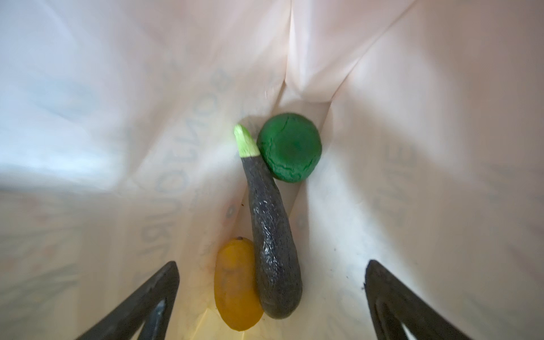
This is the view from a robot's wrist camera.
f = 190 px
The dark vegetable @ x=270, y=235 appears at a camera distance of 17.5 centimetres.
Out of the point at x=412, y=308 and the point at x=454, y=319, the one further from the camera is the point at x=454, y=319.
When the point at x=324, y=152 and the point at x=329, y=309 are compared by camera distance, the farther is the point at x=324, y=152.
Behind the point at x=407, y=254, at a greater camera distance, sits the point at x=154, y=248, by 2.8 centimetres.
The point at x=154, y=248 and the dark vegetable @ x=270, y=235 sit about 9.5 centimetres from each other.
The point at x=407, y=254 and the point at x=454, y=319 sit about 3.3 centimetres from each other.
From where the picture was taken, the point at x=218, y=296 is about 19.2 centimetres away.
